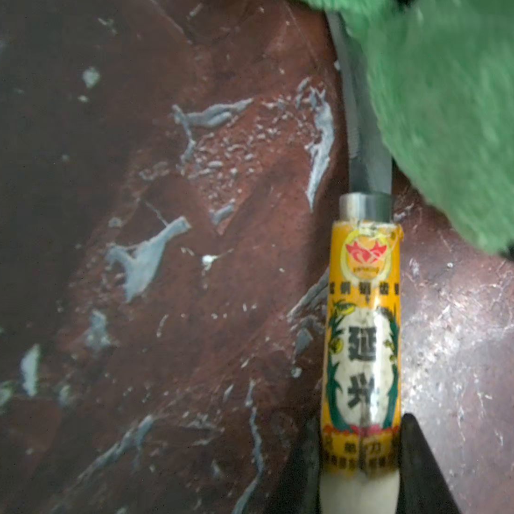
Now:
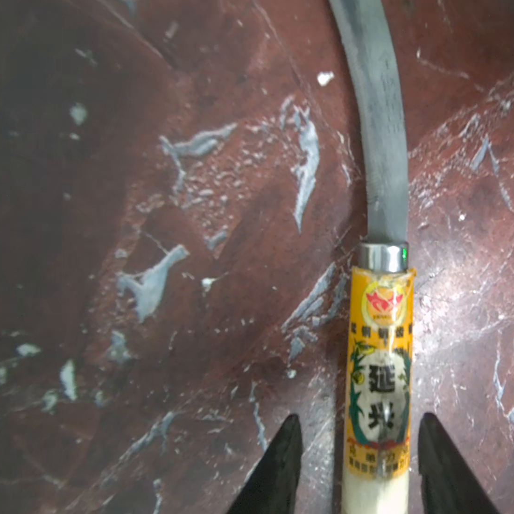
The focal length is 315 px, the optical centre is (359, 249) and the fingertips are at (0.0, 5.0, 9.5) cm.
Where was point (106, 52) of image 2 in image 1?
[128, 23]
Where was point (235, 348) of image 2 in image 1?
[233, 338]
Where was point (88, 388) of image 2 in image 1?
[53, 381]
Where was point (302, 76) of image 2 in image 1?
[319, 61]
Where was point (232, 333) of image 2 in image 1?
[231, 320]
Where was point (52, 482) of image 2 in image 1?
out of view
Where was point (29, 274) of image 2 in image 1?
[5, 240]
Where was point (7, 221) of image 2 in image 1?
out of view
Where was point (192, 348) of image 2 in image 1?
[184, 336]
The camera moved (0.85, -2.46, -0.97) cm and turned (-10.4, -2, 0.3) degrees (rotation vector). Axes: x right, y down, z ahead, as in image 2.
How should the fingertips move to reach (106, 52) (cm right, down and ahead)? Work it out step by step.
In image 1: (128, 23)
Lens distortion: small
Without the rotation = (128, 23) rotated by (10.4, 2, -0.3) degrees = (107, -68)
Shift in y = -68 - 52 = -120 px
Pixels from centre = -68 - 249 = -317 px
Depth = (focal length * move down - pixels from centre * move ahead) / shift = (315 * (-2.46) - (-317) * (-0.97)) / (-120) = (-774.9 - 307.49) / (-120) = -1082.39 / (-120) = 9.0 cm
Right of the camera ~ -7.3 cm
Down from the camera ~ -5.3 cm
From the fingertips = (right, down, depth) - fingertips = (-7.3, -5.3, 9.0) - (0.0, 5.0, 9.5) = (-7.3, -10.3, -0.5) cm
Between the fingers? no
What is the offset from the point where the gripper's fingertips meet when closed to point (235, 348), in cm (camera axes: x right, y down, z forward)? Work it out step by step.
In image 1: (233, 338)
Lens distortion: small
Without the rotation = (233, 338) rotated by (10.4, 2, -0.3) degrees = (250, 278)
Shift in y = 278 - 348 = -70 px
Pixels from centre = 278 - 249 = 29 px
Depth = (focal length * move down - pixels from centre * move ahead) / shift = (315 * (-2.46) - 29 * (-0.97)) / (-70) = (-774.9 - (-28.13)) / (-70) = -746.77 / (-70) = 10.7 cm
Right of the camera ~ -4.2 cm
Down from the camera ~ 3.2 cm
From the fingertips = (right, down, depth) - fingertips = (-4.2, 3.2, 10.7) - (0.0, 5.0, 9.5) = (-4.2, -1.8, 1.2) cm
Between the fingers? no
